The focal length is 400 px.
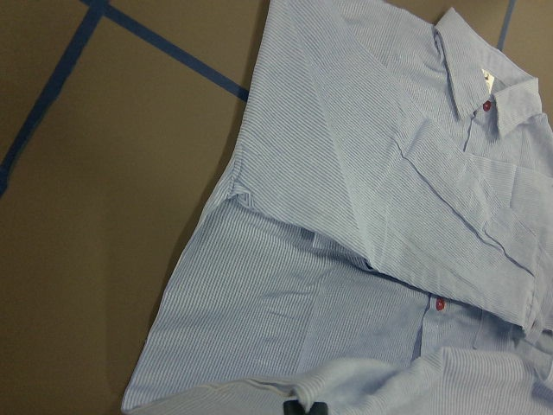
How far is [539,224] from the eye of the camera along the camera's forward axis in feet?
1.674

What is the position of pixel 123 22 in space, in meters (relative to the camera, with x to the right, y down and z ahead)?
(-0.116, -0.141, 0.303)

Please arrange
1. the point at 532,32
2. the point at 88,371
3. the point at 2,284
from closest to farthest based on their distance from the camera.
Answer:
the point at 2,284, the point at 88,371, the point at 532,32

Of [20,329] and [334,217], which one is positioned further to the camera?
[334,217]

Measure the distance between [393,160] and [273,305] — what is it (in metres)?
0.190

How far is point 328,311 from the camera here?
1.208ft

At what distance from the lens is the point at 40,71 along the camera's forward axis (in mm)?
276

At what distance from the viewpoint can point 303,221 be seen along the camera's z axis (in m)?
0.356

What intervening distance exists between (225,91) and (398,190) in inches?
7.78

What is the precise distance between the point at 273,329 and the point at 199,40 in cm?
24.9

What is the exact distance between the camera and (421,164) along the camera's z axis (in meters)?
0.424

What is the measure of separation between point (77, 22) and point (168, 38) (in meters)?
0.065

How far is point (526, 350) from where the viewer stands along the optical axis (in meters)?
0.494

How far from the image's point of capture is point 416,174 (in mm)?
420

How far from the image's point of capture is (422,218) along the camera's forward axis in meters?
0.421

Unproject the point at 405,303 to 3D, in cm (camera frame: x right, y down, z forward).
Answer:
(13.1, 9.6, 40.9)

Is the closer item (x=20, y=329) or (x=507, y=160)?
(x=20, y=329)

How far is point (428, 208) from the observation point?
424 mm

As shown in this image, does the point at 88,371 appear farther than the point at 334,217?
No

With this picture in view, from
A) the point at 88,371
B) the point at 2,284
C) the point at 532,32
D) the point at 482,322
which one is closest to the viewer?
the point at 2,284

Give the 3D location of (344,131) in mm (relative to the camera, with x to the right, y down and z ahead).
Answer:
(65, -75, 385)

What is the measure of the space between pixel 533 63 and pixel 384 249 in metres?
0.359

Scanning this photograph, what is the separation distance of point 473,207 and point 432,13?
0.225 m
